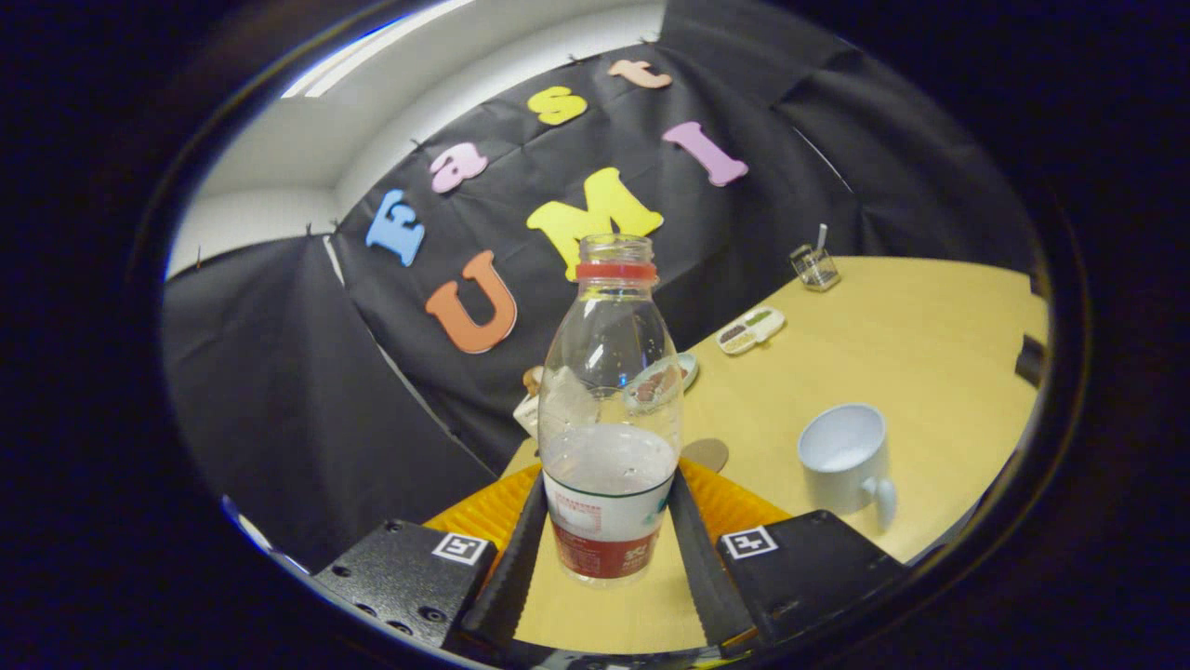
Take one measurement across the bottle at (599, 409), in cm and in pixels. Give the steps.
True size: about 5.1 cm
Edges: (538, 407), (680, 413)
Size in pixels = sqrt((680 - 538)^2 + (413 - 407)^2) = 142 px
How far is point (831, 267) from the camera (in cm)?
54.5
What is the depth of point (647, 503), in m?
0.099
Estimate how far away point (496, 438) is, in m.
0.970
